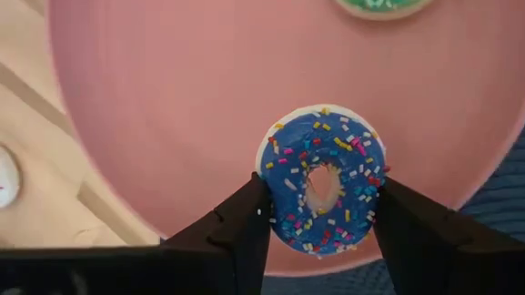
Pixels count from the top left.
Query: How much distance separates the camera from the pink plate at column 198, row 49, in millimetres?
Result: approximately 143 mm
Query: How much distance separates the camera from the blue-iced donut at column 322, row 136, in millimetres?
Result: approximately 91 mm
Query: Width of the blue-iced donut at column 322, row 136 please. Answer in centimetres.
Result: approximately 3.6 cm
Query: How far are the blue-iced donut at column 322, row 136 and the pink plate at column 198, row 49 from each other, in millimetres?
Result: approximately 86 mm
